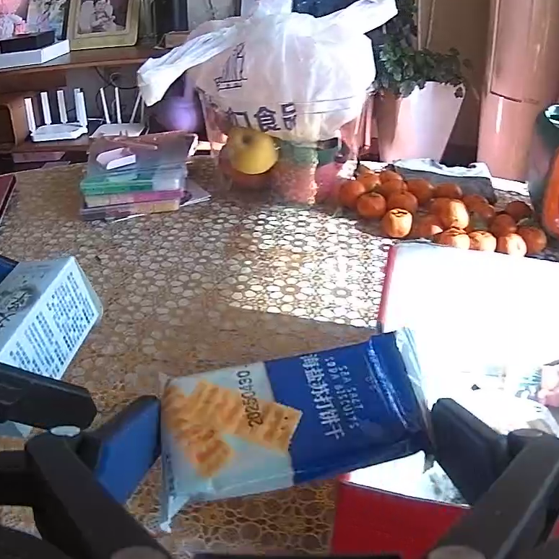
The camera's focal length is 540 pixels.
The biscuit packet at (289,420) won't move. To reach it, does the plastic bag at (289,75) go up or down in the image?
Down.
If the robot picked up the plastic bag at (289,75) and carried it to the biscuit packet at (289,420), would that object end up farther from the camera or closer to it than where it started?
Closer.
